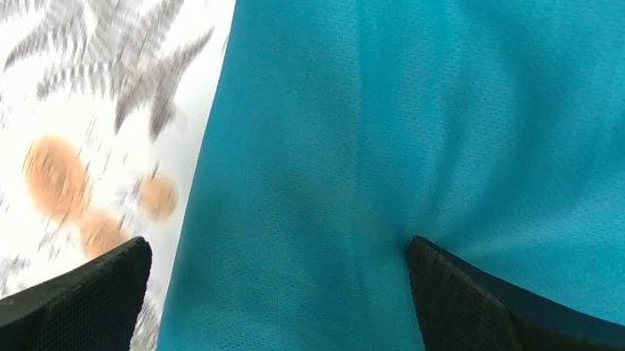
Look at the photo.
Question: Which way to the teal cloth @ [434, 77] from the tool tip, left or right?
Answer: Right.

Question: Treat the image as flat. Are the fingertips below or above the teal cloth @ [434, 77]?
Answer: Below.

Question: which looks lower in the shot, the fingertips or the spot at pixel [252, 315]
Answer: The spot at pixel [252, 315].

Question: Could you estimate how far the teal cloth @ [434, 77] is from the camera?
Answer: 13.4 centimeters.

